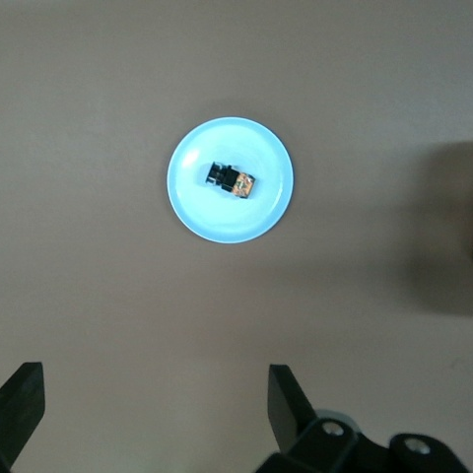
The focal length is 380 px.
Checking alignment with the blue plate at [222, 217]: does the arm go left or right? Answer in a sentence. -> That's right.
